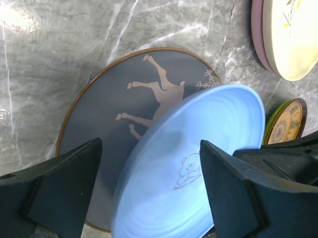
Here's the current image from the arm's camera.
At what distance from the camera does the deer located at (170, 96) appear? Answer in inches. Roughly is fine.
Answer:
Maybe 9 in.
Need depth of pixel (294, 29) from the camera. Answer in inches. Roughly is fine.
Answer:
Roughly 10 in.
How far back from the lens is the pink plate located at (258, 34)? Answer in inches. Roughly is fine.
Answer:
10 in, roughly.
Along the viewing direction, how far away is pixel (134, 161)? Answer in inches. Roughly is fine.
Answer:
Maybe 5 in.
